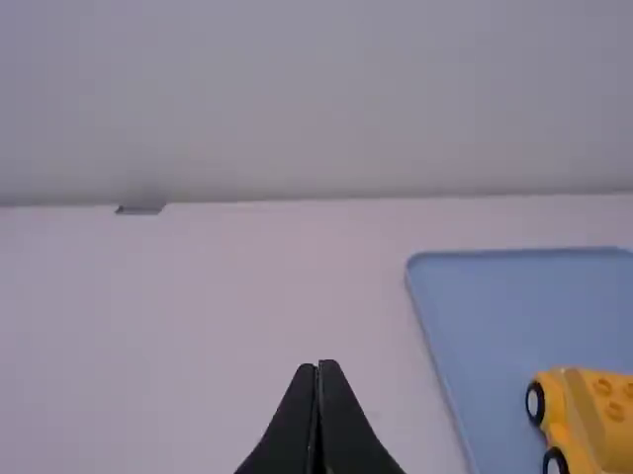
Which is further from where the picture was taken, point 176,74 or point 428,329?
point 176,74

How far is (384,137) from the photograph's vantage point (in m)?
0.551

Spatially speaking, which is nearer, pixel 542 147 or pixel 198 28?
pixel 198 28

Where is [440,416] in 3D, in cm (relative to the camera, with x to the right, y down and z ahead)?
(9.2, 13.1, 28.8)

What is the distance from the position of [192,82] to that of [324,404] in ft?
1.740

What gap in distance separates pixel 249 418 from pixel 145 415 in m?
0.079

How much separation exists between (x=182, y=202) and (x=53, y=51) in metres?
0.245

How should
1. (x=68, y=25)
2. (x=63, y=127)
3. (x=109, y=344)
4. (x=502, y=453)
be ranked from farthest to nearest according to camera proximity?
1. (x=63, y=127)
2. (x=68, y=25)
3. (x=109, y=344)
4. (x=502, y=453)

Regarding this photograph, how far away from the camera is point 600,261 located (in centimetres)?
44.0

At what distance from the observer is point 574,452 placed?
0.220m

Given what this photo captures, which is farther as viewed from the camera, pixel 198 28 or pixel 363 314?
pixel 198 28

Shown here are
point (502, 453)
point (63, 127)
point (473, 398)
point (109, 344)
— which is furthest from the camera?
point (63, 127)

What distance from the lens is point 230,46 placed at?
49.1cm

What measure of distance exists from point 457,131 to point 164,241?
425 mm

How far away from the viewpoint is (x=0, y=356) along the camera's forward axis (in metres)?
0.336

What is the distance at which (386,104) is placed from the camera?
52.6 cm

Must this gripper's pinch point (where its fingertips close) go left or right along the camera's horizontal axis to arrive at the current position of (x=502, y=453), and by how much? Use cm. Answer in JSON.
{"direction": "right", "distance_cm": 12.4}

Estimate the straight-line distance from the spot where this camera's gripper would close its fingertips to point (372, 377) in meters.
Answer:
0.239

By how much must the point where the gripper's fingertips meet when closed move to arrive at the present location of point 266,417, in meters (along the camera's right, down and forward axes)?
(-0.039, 0.096, 0.193)

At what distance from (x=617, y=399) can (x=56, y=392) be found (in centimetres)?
39.1

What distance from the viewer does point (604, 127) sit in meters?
0.546

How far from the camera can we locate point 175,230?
1.676 ft

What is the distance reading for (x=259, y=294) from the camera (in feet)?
1.323

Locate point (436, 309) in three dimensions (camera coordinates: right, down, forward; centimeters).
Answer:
(11.5, 6.6, 37.6)

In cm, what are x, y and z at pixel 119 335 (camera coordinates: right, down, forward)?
(-18.4, 8.7, 35.6)

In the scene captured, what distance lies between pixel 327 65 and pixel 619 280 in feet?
1.383

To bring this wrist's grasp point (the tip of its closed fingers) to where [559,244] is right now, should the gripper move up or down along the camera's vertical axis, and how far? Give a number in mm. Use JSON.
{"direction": "up", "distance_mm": 31}
